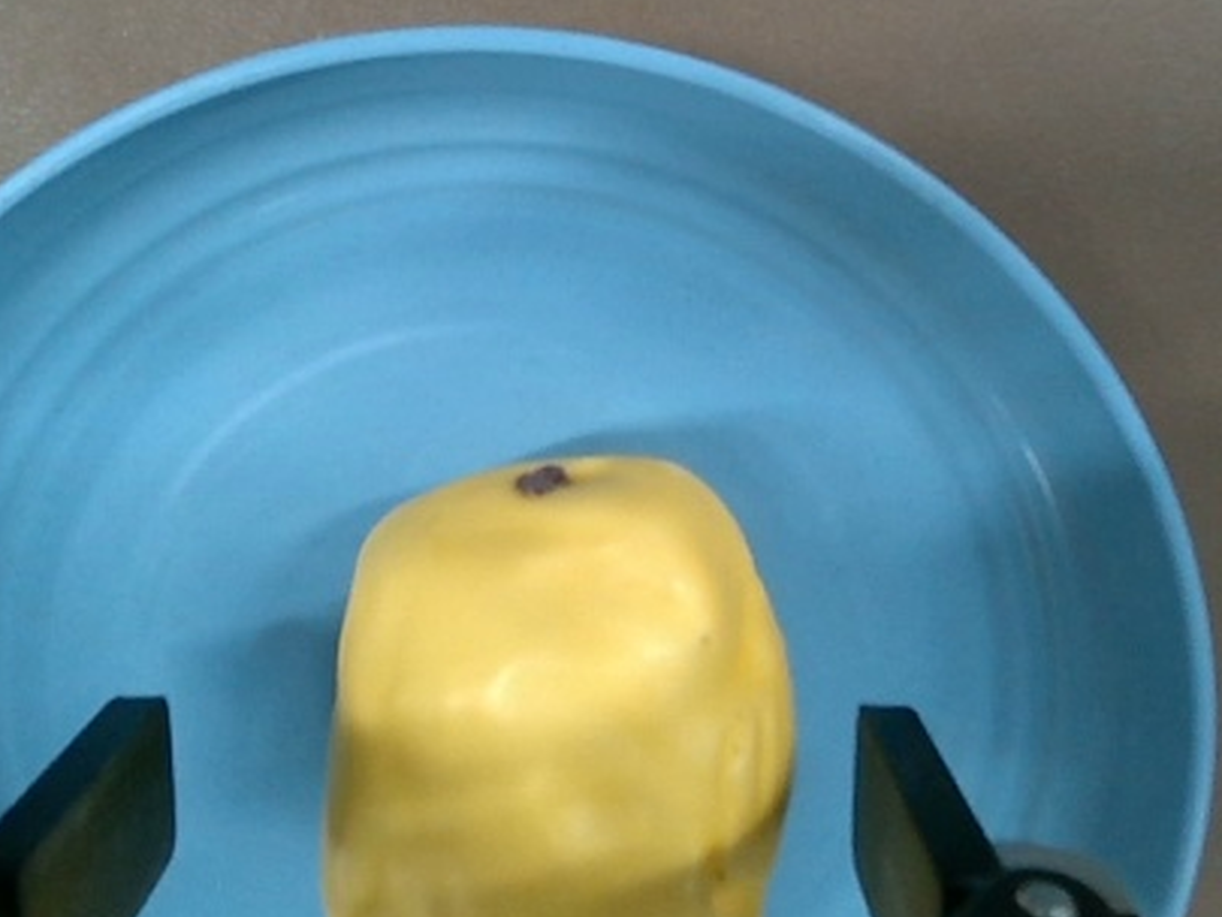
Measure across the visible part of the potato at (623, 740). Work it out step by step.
Real size: about 5.7 cm
Opposite edges: (333, 740), (795, 740)
Apparent size = 795 - 333 = 462 px
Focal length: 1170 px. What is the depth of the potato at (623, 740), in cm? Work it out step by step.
Distance = focal length * real size / apparent size = 1170 * 5.7 / 462 = 14.4 cm
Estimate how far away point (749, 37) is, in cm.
16.8
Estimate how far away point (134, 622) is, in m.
0.17
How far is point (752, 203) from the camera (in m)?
0.16
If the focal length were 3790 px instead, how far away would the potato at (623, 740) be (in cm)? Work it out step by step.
Distance = focal length * real size / apparent size = 3790 * 5.7 / 462 = 46.8 cm
